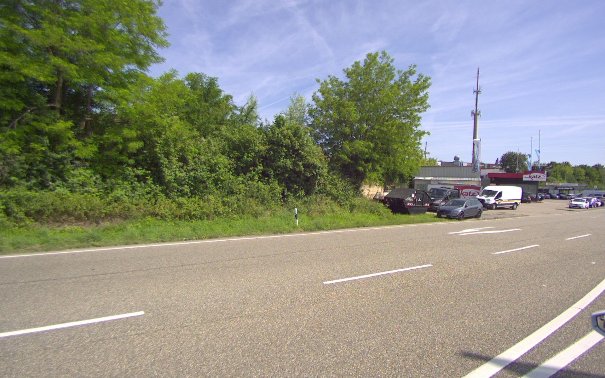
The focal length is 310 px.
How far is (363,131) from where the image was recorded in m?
22.6

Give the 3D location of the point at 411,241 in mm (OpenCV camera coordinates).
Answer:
(3686, 1659, 10772)

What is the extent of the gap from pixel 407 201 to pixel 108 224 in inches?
751

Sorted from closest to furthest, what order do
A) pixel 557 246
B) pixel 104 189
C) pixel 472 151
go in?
pixel 557 246
pixel 104 189
pixel 472 151

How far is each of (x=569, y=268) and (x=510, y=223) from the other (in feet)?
41.7

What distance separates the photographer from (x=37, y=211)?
37.8 feet

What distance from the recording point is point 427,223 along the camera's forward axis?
17.1 metres

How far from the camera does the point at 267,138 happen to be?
17.8 metres

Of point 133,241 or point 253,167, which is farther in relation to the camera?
point 253,167

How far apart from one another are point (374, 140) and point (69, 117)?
1971 centimetres

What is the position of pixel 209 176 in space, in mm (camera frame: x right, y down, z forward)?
(-4657, -716, 15206)

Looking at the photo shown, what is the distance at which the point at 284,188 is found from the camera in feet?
58.6

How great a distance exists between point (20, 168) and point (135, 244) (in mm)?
6551

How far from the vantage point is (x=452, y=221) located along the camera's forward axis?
18643mm

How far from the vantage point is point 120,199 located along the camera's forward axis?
13.3 meters

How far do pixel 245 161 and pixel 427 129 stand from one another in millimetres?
14699

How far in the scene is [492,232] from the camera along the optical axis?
1334cm

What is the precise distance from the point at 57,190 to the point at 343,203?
14.6 m

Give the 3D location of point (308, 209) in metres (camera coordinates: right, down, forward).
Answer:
(0.20, 1.00, 17.76)

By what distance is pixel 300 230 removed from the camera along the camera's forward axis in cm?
1352

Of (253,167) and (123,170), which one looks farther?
(253,167)

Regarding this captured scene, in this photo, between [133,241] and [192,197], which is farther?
[192,197]

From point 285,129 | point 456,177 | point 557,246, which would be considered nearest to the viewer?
point 557,246
